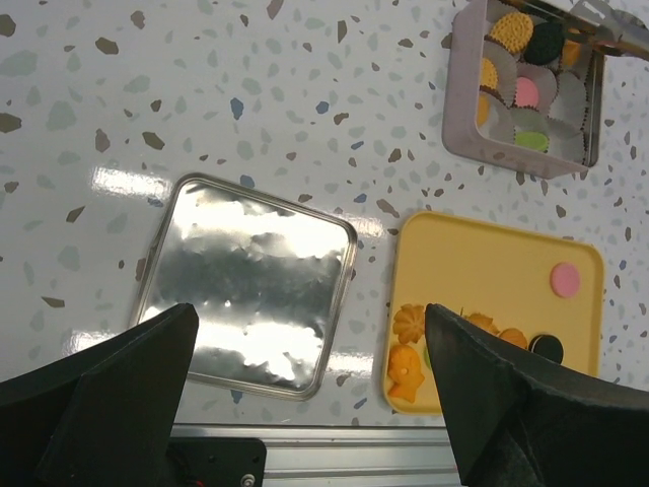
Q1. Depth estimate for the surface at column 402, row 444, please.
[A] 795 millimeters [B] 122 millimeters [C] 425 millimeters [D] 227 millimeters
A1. C

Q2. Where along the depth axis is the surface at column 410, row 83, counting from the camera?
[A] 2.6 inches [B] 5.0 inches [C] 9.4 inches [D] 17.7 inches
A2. D

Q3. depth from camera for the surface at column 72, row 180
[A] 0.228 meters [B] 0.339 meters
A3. B

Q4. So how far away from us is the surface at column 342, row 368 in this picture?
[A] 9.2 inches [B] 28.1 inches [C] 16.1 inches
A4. C

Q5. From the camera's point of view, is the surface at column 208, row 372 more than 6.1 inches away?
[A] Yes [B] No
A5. A

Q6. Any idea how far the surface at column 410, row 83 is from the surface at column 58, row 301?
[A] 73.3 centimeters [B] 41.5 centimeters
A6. B

